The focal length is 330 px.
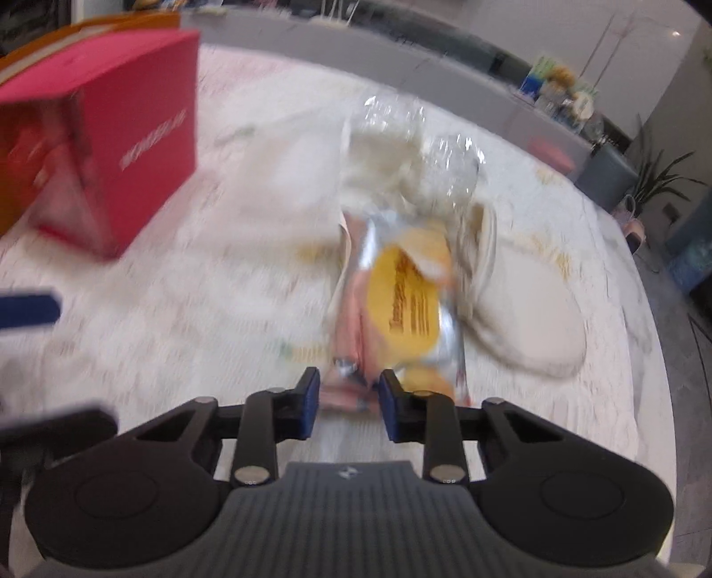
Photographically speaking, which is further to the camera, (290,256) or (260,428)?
(290,256)

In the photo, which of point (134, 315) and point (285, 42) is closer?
point (134, 315)

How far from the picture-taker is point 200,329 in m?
0.168

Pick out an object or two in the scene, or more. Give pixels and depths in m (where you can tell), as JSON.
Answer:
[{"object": "snack packet", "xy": [401, 307]}, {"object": "cream slipper", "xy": [525, 311], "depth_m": 0.225}]

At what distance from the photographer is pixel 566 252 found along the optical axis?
1.033ft

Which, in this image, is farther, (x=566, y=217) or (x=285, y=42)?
(x=285, y=42)

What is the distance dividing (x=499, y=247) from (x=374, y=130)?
5.69 inches

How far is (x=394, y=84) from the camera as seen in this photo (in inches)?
53.41

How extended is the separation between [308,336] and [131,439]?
0.406ft

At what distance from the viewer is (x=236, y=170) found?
0.242m

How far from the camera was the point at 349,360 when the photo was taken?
160 millimetres

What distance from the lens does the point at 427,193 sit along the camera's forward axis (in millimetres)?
222

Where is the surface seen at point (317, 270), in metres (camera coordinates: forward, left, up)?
(0.209, 0.020, 0.020)

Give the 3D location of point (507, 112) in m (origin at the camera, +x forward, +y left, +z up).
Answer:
(1.267, -0.742, 0.891)

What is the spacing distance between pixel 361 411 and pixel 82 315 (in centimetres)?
17.0

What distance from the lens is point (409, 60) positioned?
1.236 meters

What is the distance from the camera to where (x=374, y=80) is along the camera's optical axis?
1.366 meters

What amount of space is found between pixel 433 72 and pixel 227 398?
63.69 inches
